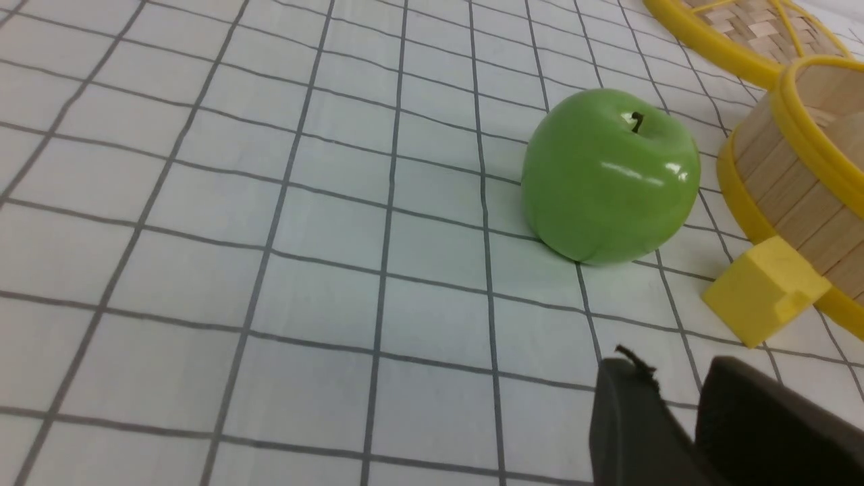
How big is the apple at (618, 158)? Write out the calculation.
True size ≈ 7.7 cm
Endpoints: (566, 257), (648, 103)
Apparent size = sqrt((648 - 566)^2 + (257 - 103)^2) = 174 px
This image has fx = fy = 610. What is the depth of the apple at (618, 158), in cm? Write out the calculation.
Distance from the camera = focal length * true size / apparent size = 610 * 7.7 / 174 = 27.0 cm
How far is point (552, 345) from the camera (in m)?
0.26
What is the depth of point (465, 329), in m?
0.25
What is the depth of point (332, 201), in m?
0.28
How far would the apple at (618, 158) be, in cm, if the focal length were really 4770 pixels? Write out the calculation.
Distance from the camera = focal length * true size / apparent size = 4770 * 7.7 / 174 = 211.1 cm
